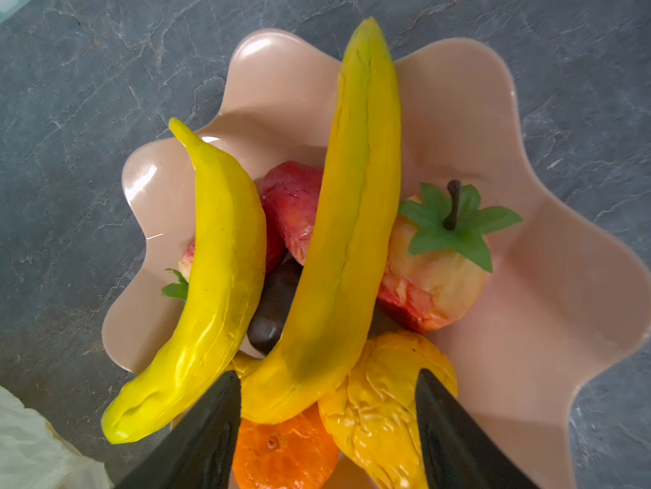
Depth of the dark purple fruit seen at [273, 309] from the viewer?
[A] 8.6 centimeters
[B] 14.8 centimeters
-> [B]
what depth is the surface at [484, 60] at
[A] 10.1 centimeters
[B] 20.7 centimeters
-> [A]
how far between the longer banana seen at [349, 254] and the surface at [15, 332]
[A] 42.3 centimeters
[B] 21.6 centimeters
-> [A]
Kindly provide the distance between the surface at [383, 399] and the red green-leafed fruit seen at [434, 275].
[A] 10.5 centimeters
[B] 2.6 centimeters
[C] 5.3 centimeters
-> [C]
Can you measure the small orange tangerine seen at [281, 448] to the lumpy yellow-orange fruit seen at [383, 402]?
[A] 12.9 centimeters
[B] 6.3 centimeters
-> [B]
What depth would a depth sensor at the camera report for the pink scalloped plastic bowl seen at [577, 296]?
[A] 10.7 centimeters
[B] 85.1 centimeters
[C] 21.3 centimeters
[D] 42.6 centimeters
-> [A]
